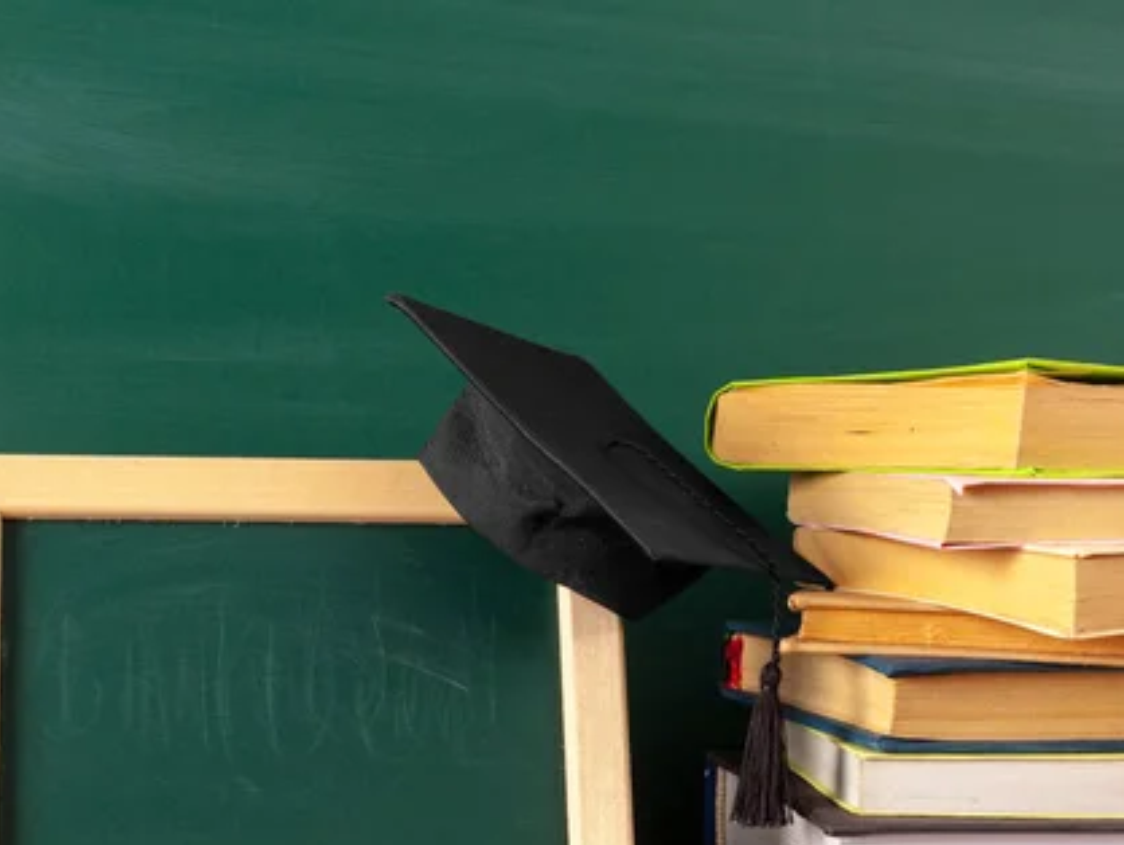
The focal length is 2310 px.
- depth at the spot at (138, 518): 68.0cm.
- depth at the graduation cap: 61.4cm.
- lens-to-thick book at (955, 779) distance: 65.0cm.
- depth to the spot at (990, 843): 65.2cm.
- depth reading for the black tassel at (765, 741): 66.8cm.
